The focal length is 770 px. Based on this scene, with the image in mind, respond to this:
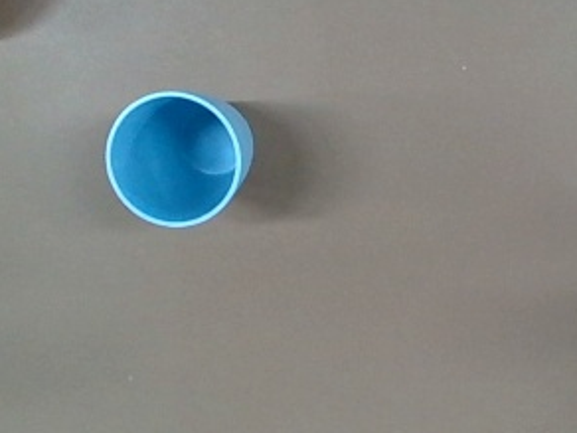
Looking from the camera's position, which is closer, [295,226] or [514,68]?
[514,68]

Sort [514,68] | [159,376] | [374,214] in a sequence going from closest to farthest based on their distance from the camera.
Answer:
1. [514,68]
2. [374,214]
3. [159,376]

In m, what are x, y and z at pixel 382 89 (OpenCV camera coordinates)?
(0.066, -0.089, 0.530)

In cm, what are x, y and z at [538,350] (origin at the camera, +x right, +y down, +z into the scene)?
(18.5, 10.0, 55.3)

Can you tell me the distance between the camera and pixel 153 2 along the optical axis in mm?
540

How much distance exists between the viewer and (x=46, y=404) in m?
0.614

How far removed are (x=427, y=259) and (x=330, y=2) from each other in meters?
0.195

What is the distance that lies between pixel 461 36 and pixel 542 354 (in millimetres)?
241

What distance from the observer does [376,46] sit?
0.525 meters

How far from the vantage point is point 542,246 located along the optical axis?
53.7 cm

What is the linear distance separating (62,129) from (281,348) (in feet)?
0.737

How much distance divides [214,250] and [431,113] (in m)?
0.186

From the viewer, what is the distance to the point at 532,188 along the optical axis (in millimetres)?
530

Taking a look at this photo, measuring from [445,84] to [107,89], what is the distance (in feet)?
0.783

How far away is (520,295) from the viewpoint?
0.547 meters

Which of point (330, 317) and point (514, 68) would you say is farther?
point (330, 317)

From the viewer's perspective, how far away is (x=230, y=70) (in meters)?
0.542

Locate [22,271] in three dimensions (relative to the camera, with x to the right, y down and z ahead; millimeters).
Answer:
(-194, 40, 593)

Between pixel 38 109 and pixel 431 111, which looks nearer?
pixel 431 111

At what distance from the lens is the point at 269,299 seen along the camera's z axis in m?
0.572

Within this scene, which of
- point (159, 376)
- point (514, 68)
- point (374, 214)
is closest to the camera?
point (514, 68)

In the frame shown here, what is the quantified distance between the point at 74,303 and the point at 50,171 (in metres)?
0.100

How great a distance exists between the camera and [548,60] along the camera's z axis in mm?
510
